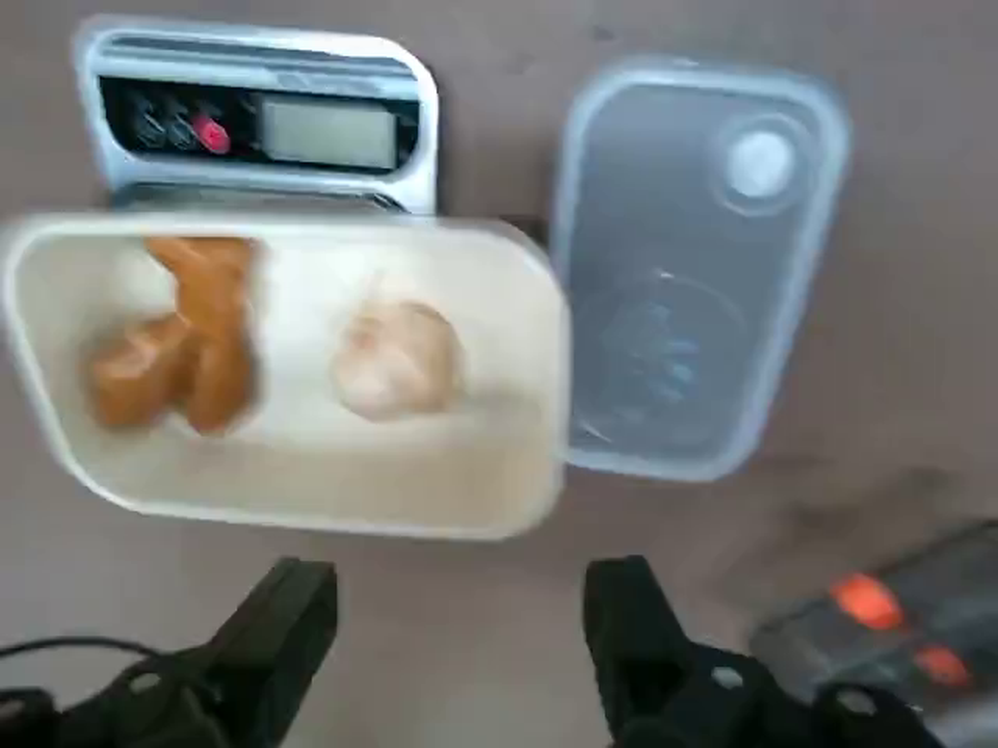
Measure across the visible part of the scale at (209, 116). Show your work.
Real span ≈ 15.2 cm
Opposite edges: (84, 110), (437, 120)
Span in the image = √((437 - 84)² + (120 - 110)²) = 353 px
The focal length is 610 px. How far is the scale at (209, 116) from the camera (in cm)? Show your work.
Depth = focal length · real span / span in the image = 610 · 15.2 / 353 = 26.3 cm
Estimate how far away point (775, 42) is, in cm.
22.9
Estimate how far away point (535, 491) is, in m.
0.22
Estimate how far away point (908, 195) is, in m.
0.25
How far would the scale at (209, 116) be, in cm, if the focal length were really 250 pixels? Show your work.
Depth = focal length · real span / span in the image = 250 · 15.2 / 353 = 10.8 cm
